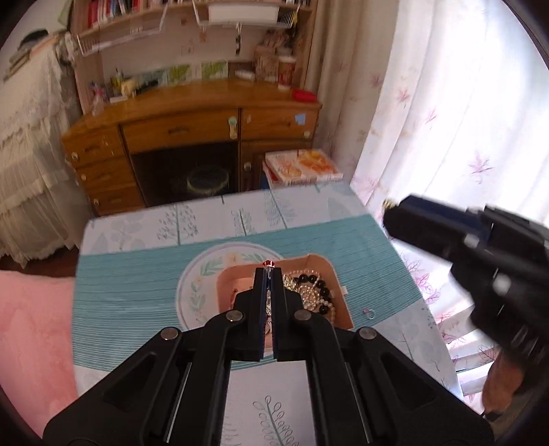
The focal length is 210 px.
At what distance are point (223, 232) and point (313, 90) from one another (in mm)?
820

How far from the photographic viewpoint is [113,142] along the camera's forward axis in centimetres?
66.0

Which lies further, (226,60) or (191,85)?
(226,60)

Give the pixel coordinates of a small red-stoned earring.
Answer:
(268, 263)

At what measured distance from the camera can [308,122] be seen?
82.5 cm

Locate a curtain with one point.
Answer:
(446,103)

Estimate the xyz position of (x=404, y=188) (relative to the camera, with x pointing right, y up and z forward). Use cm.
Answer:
(36.1, 7.2, 47.9)

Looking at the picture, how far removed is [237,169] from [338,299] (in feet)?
2.60

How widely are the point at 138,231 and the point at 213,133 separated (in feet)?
1.78

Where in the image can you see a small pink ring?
[368, 311]

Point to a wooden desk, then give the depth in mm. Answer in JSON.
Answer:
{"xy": [192, 113], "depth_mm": 691}

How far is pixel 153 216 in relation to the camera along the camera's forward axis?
1.286ft

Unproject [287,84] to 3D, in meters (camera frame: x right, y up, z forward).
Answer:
(0.085, 0.619, 0.860)

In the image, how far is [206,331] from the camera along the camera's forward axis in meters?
0.07

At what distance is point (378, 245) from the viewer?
0.39m

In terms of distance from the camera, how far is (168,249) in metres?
0.35

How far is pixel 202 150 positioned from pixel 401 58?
84.9 centimetres

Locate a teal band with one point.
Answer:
[137, 274]

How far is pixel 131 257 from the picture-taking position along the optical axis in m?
0.32

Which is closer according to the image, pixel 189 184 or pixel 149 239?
pixel 149 239

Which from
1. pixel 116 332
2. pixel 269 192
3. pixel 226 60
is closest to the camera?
pixel 116 332

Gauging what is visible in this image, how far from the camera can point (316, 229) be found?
1.336 ft

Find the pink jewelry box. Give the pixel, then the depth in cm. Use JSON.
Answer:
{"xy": [326, 264], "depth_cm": 30.5}
